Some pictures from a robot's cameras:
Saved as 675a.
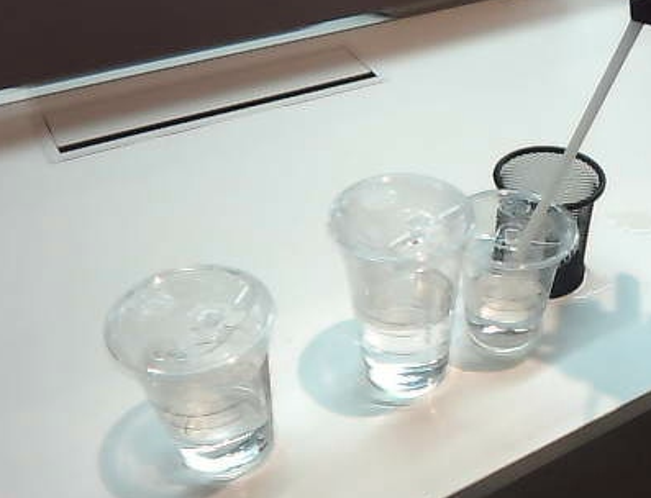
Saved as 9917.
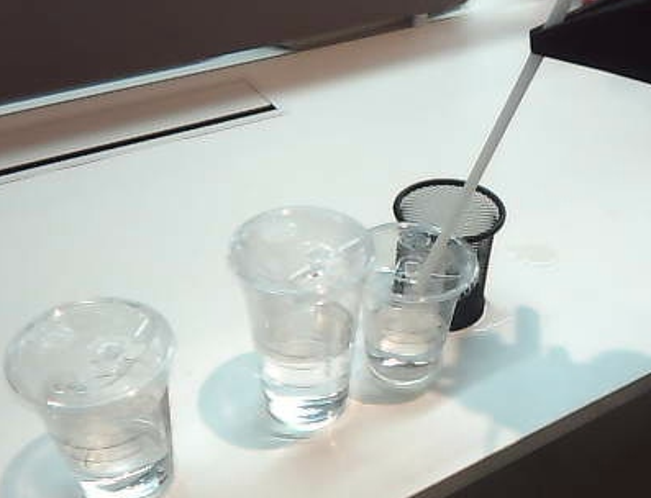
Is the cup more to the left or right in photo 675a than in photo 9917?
Right.

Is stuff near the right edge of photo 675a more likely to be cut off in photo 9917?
No.

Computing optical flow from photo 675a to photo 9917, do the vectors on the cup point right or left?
Left.

